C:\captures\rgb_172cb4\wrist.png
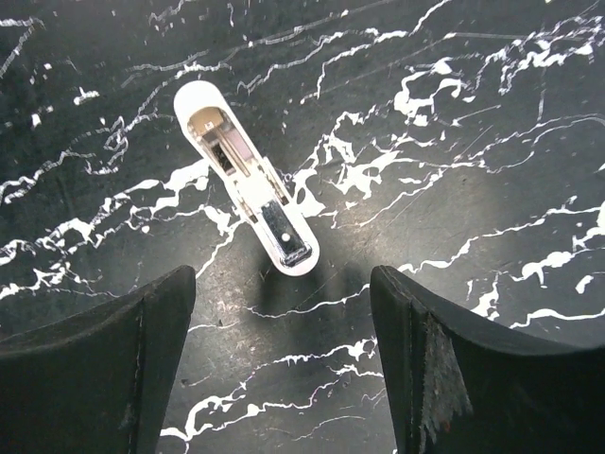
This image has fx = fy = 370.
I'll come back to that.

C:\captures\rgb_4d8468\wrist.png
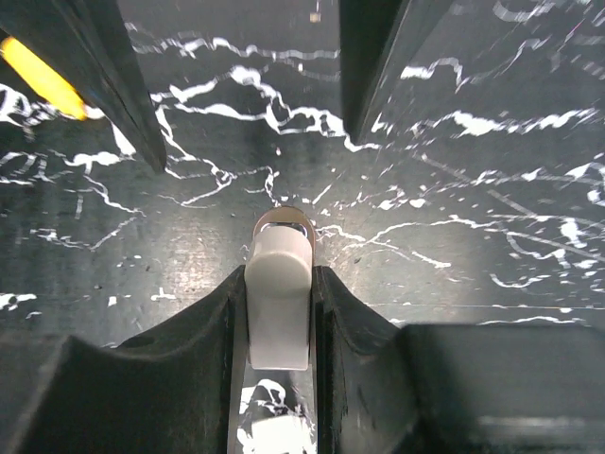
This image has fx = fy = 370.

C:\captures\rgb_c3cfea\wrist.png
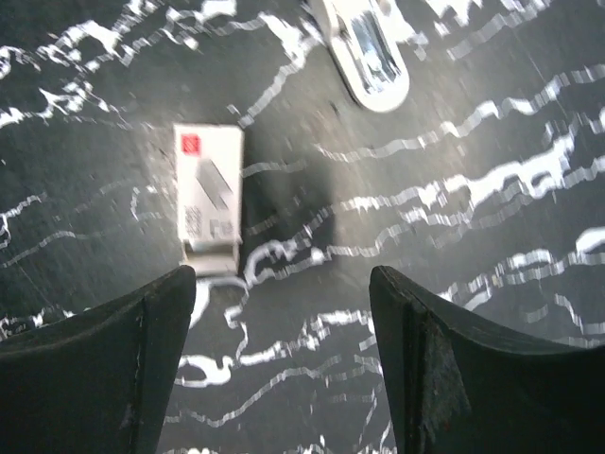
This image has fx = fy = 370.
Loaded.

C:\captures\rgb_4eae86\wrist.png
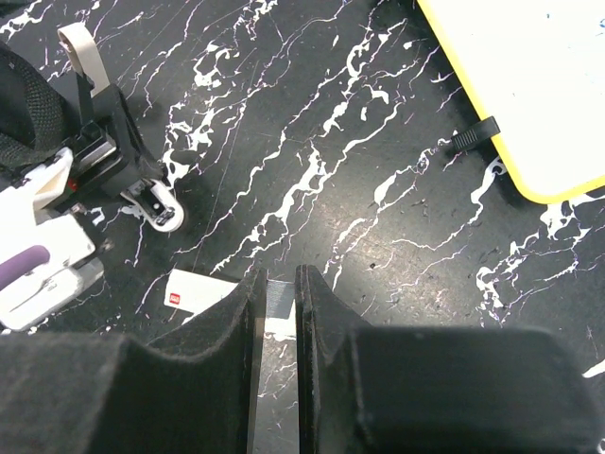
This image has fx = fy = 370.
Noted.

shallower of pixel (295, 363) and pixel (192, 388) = pixel (192, 388)
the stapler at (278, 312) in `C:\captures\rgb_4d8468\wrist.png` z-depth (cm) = 12.8
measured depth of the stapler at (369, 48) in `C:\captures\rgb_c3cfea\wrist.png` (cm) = 17.5
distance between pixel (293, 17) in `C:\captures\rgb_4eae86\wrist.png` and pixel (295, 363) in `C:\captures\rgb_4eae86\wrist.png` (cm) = 28.8
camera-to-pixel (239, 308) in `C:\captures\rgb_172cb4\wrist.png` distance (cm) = 21.6
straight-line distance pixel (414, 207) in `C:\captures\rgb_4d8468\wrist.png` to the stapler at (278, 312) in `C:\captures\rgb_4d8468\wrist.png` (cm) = 16.0
